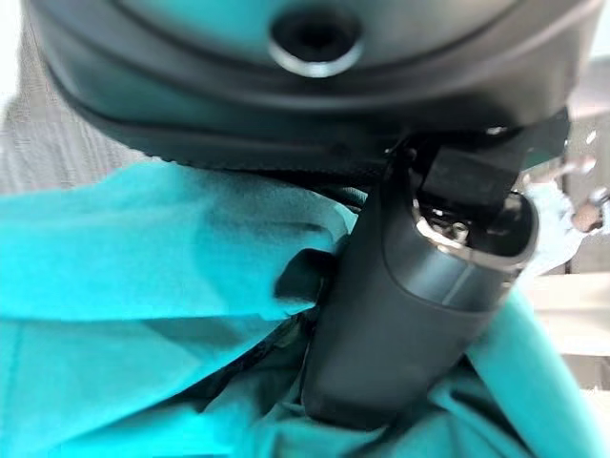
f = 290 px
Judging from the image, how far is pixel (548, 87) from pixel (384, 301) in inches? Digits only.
2.0

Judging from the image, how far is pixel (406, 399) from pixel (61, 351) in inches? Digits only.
3.6

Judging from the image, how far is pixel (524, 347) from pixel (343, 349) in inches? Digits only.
1.8

